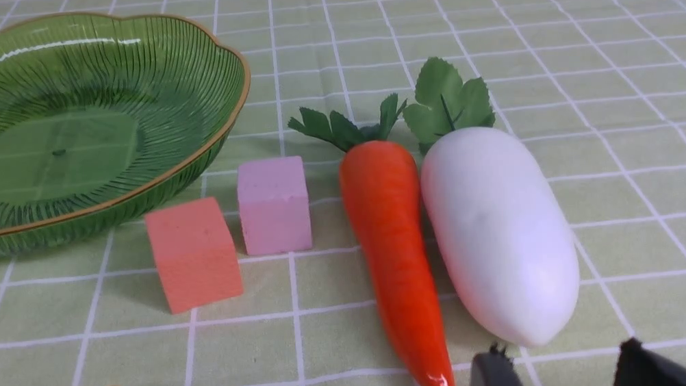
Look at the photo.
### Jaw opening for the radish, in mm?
60 millimetres.

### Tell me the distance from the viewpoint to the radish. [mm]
275 millimetres.

